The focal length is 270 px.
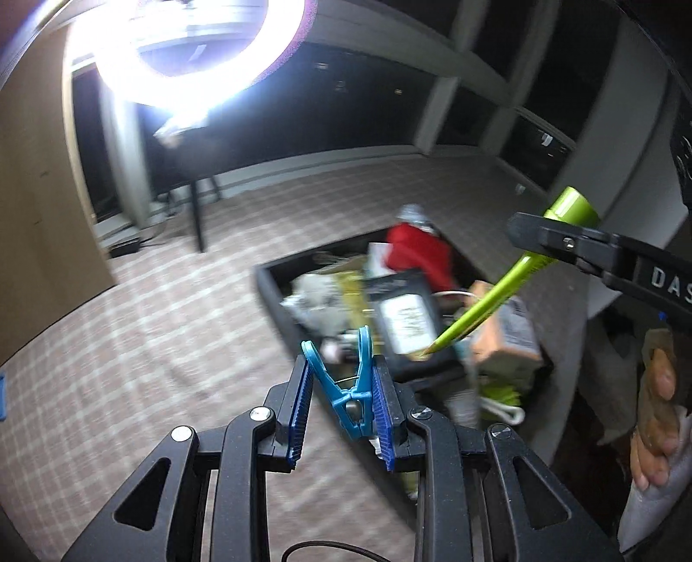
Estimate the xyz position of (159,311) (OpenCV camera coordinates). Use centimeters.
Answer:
(-24.0, 2.2, 28.5)

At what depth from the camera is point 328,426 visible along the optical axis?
0.266m

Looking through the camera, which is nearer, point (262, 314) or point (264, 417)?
point (264, 417)

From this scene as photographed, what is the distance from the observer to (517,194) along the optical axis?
0.928 m

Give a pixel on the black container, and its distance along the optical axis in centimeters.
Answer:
(277,294), 29.3 centimeters

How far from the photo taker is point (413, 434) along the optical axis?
75 mm

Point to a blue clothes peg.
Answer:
(353,385)

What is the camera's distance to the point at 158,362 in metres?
0.249

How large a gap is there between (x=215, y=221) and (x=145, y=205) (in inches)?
5.30

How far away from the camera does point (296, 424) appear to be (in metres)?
0.078

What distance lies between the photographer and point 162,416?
217 millimetres

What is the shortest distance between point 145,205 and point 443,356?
1.610ft

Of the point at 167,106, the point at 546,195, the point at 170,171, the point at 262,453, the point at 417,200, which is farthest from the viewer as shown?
the point at 546,195

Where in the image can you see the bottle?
[489, 303]

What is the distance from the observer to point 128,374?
0.746 ft

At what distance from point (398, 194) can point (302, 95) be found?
1.060ft

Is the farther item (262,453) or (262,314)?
(262,314)

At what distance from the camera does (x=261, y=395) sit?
26.4cm

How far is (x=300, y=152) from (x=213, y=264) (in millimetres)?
358

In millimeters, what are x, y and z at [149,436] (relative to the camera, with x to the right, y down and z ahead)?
(-212, 154, 199)
